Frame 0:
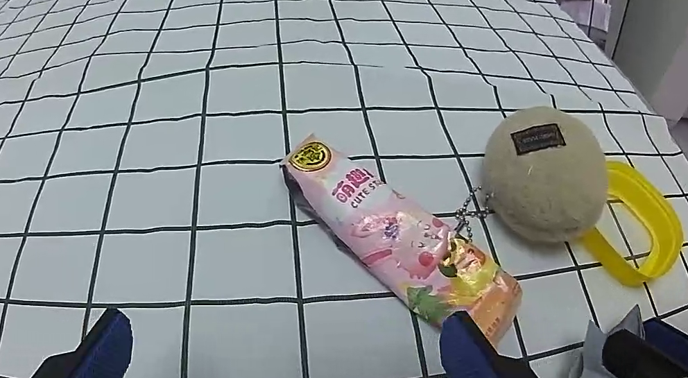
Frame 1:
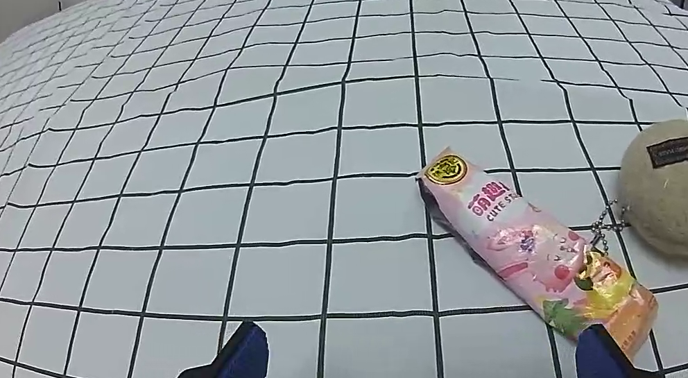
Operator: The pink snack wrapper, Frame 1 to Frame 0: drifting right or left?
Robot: left
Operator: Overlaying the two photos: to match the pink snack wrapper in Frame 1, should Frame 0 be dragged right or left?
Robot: right
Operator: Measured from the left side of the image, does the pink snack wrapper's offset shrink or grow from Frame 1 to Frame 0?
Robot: shrink
